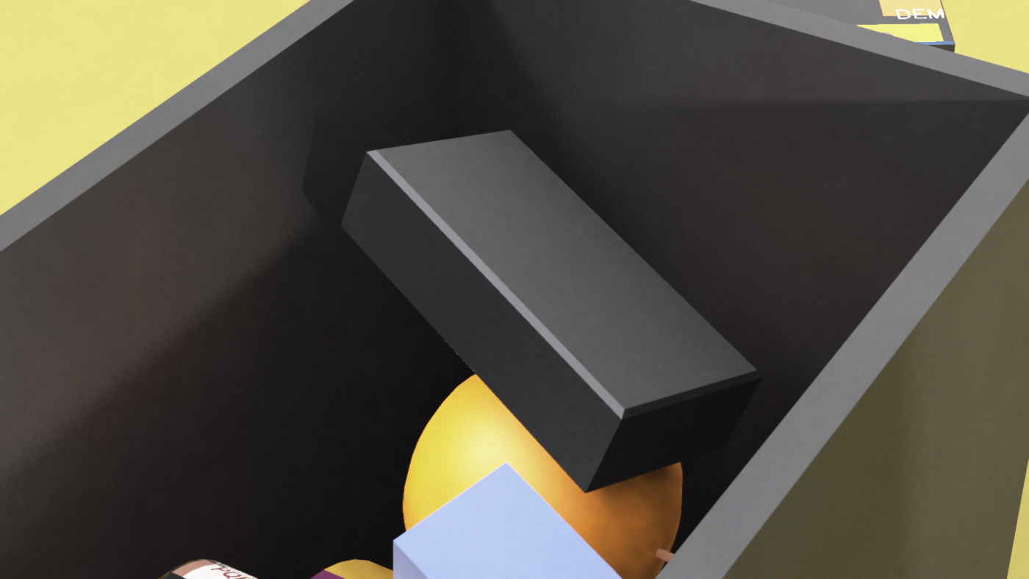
Query: Measure the block located at (549, 306) to the spot at (579, 128), straight line.
Result: 11.9 centimeters.
Query: What distance separates the block located at (549, 306) from the camera?
Result: 47.0 centimeters.
Query: Could you estimate how far the spot at (746, 347) is from the camera?
Result: 58.6 centimeters.
Query: Which is nearest the camera out of the spot at (72, 524) and the spot at (784, 344)?
Result: The spot at (72, 524).
Query: Compute the depth of the spot at (83, 538) in camera coordinates.
Result: 50.7 centimeters.
Query: What's the 3D distance the spot at (746, 347) to the spot at (411, 137)?
Result: 11.9 centimeters.
Query: Compute the depth of the spot at (411, 139) in camera coordinates.
Result: 58.2 centimeters.
